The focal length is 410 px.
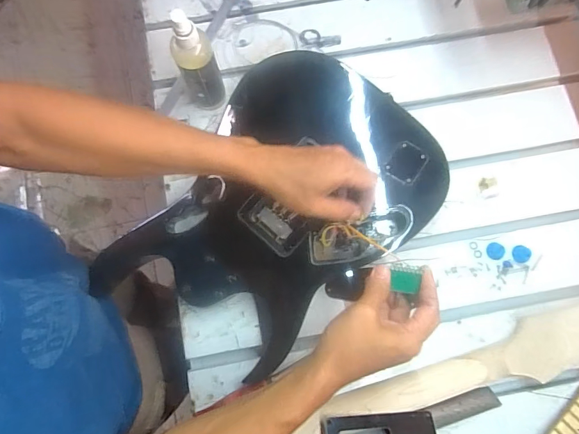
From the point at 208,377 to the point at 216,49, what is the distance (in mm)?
484

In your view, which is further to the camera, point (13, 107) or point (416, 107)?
point (416, 107)

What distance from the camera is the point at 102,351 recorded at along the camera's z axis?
17.73 inches

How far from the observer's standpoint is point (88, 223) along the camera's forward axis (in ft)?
4.649

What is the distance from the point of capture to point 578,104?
615 millimetres

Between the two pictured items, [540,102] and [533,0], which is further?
[540,102]

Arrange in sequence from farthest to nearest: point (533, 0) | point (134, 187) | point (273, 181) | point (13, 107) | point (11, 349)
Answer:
point (134, 187)
point (533, 0)
point (273, 181)
point (13, 107)
point (11, 349)

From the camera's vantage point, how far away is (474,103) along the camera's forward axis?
617 mm

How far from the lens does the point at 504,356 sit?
520 millimetres

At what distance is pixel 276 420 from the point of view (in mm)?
363

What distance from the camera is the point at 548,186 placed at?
0.591 metres

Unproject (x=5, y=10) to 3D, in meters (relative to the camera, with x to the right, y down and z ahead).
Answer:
(-1.075, -0.782, 1.539)

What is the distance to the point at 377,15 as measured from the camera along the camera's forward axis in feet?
2.118

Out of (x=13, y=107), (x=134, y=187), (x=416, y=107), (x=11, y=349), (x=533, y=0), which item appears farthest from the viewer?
(x=134, y=187)

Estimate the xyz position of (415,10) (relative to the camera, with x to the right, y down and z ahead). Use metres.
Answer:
(0.201, -0.329, 0.648)

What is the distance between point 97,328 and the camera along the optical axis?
1.473 ft

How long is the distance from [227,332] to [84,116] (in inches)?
12.73

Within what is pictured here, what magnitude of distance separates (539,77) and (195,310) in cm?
61.7

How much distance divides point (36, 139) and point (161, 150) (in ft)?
0.340

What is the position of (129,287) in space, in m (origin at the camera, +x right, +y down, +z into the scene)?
(-0.427, 0.188, 1.081)

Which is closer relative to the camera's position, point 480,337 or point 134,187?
point 480,337

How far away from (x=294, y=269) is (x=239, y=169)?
13.36 inches

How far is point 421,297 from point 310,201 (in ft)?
0.490
